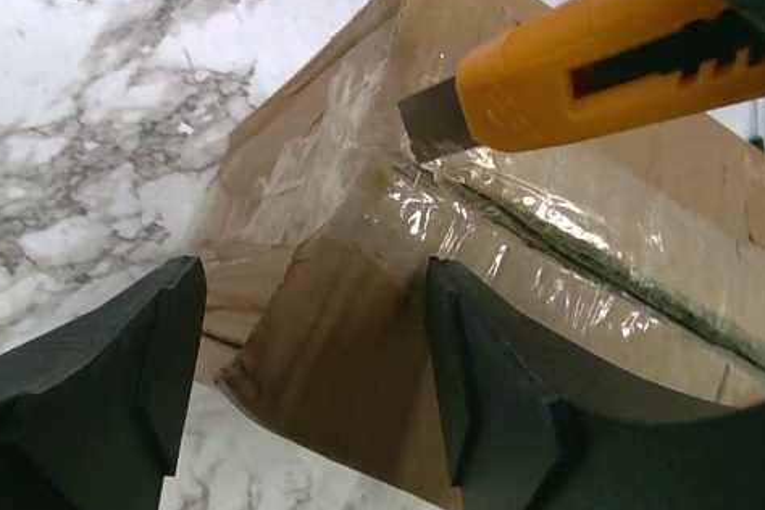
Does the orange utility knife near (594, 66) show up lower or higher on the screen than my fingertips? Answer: higher
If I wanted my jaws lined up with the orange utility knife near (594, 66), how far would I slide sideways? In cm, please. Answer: right by 4.5
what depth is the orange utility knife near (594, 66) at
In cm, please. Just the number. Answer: 9.6
